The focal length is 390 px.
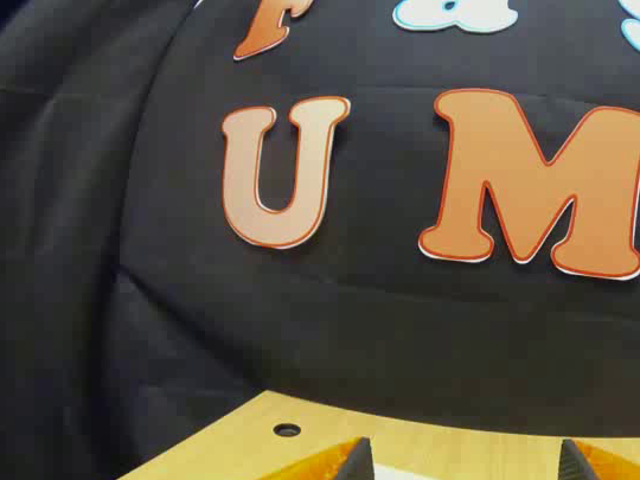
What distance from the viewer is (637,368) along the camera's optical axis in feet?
1.430

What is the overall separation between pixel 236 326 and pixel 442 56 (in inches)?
28.24

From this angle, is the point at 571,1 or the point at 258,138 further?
the point at 258,138

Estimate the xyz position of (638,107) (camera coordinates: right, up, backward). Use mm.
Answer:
(447, 257, -394)

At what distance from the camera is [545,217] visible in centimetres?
47.7

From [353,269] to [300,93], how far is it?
0.385 m

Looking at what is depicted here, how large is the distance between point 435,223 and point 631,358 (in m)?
0.432

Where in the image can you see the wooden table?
(494, 474)

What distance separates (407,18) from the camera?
1.831ft

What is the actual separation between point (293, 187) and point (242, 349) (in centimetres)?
41.6

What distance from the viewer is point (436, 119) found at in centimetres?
55.1

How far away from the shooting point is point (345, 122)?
0.631 metres

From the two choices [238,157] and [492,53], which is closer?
[492,53]

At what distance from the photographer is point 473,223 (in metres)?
0.534

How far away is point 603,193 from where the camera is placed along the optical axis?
0.430 m

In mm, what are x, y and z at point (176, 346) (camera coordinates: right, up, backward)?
(-393, -283, -903)

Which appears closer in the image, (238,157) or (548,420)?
(548,420)

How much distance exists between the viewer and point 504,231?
1.681ft

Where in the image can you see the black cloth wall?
(482,345)
